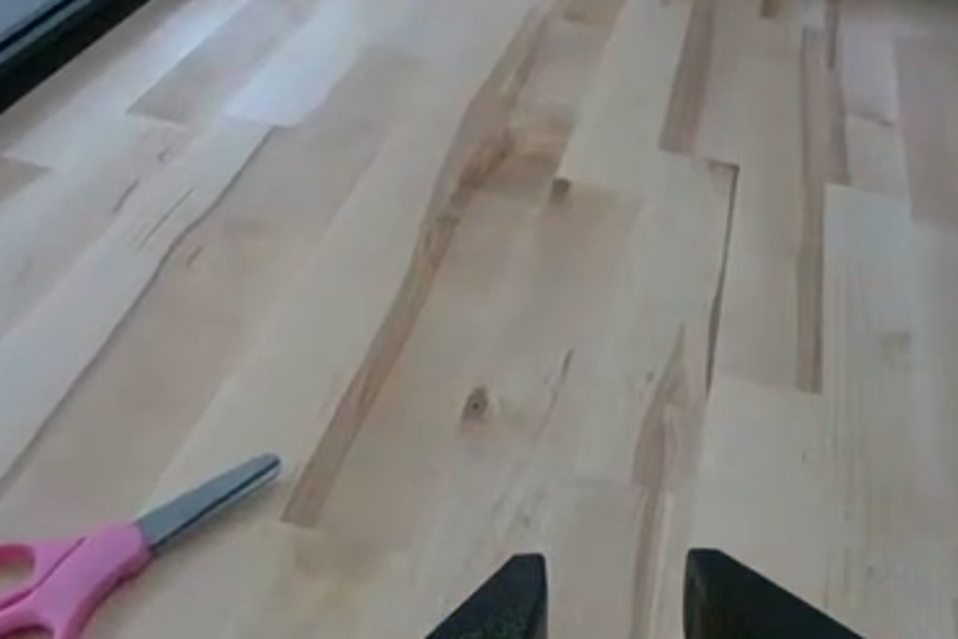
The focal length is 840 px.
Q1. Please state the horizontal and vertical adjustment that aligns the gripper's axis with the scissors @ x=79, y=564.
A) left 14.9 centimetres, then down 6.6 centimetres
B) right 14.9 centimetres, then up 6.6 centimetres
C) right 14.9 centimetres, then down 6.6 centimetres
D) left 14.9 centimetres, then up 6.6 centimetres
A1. A) left 14.9 centimetres, then down 6.6 centimetres

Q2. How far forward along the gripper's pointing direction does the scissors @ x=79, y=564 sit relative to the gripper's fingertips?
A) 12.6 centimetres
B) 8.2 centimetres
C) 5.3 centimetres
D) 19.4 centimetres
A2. A) 12.6 centimetres

